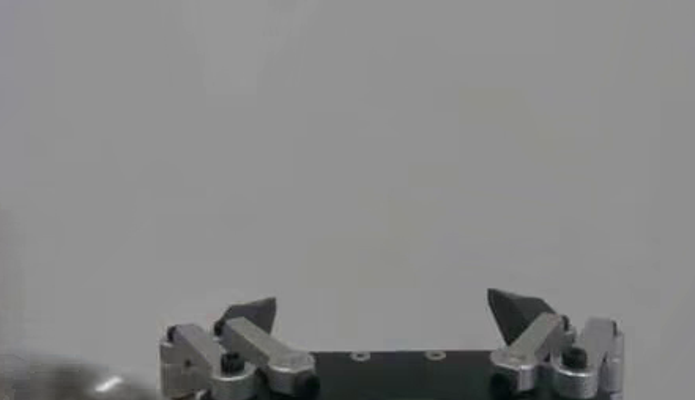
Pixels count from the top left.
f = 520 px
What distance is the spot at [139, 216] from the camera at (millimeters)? 678 mm
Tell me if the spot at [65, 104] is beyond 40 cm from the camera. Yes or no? yes
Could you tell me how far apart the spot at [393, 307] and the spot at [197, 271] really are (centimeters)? 25.2 cm
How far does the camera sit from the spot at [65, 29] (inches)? 29.4 in
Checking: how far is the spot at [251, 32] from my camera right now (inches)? 23.8 in
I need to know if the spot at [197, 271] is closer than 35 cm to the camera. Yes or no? no
